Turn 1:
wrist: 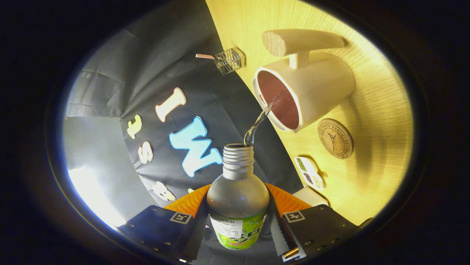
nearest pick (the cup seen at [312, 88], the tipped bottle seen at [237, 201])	The cup.
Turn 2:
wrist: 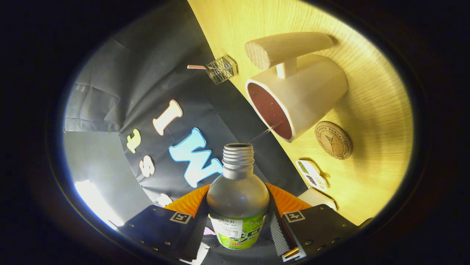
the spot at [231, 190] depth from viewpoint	9.4 cm.
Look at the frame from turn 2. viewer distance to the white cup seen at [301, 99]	7.1 cm.
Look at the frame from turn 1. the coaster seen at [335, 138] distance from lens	15.8 cm.
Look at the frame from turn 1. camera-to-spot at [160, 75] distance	61.7 cm.
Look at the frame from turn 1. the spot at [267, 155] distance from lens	61.9 cm.
